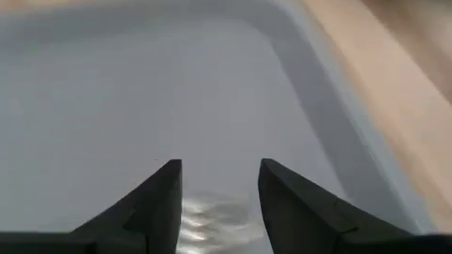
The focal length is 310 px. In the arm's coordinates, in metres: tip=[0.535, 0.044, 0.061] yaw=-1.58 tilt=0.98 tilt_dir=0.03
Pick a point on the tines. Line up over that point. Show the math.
Tines: pixel (211, 222)
Going straight down, the gripper lands at: (217, 227)
Offset right in the picture ≈ -0.004 m
Offset up in the picture ≈ 0.003 m
Picture right, in the arm's axes = (cos(yaw), sin(yaw)) = (cos(-1.58), sin(-1.58)) = (-0.009, -1.000)
Picture up, in the arm's axes = (-sin(yaw), cos(yaw)) = (1.000, -0.009)
Move = offset right × picture right + offset up × picture up = -0.004 × (-0.009, -1.000) + 0.003 × (1.000, -0.009) = (0.003, 0.004) m
New position = tip + move = (0.535, 0.044) + (0.003, 0.004) = (0.538, 0.048) m
Distance to move = √(0.003² + 0.004²) = 0.005 m
Lined up already (within 0.02 m)? 0.005 < 0.02, so yes
